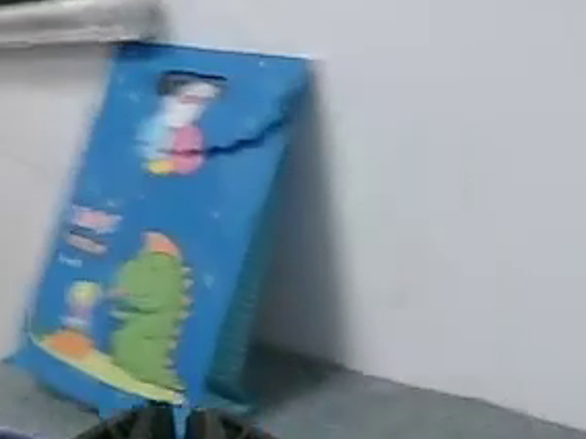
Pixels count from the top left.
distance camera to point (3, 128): 860 mm
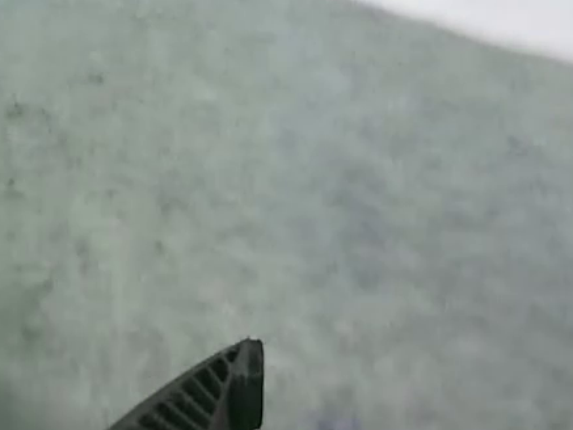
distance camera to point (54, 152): 263 mm
